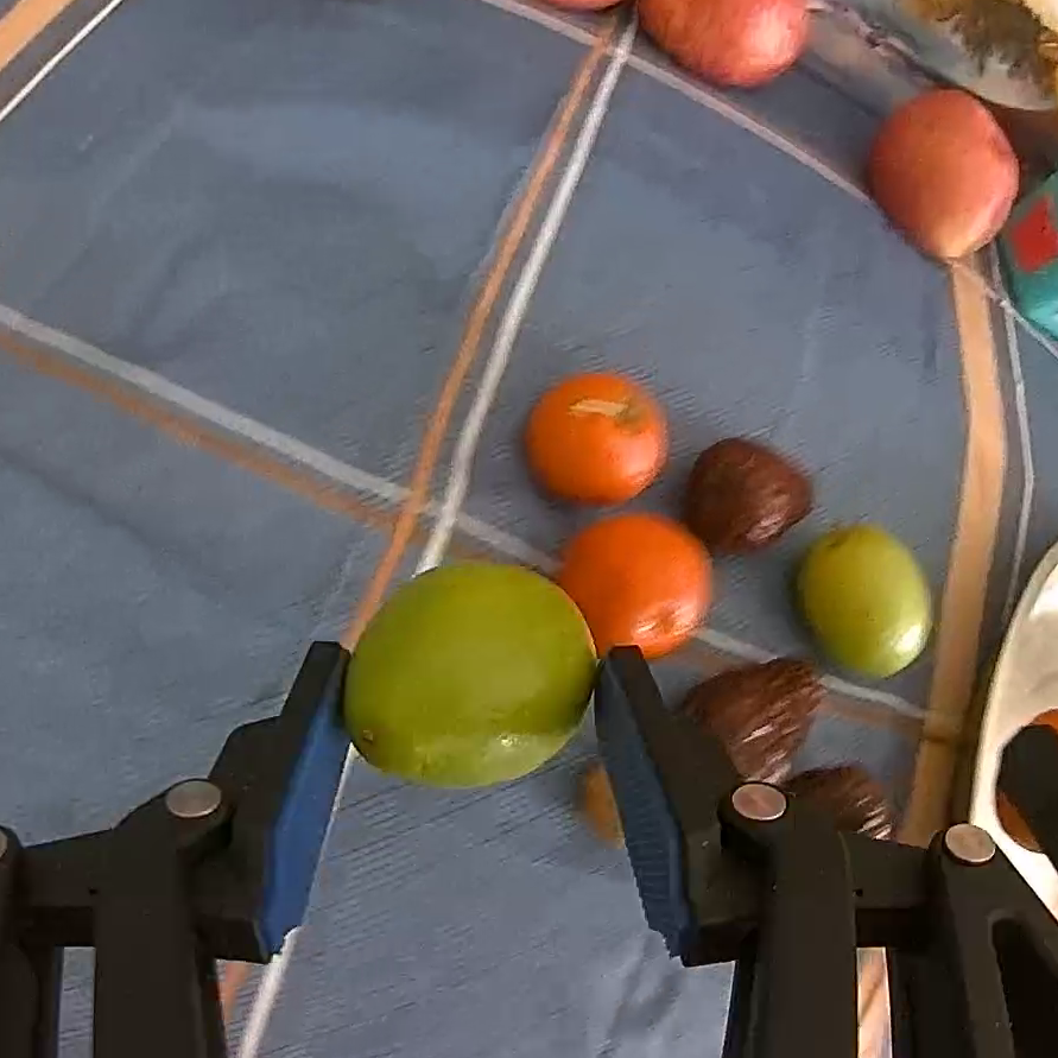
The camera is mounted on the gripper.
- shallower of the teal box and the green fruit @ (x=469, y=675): the green fruit
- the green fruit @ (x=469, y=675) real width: 36 millimeters
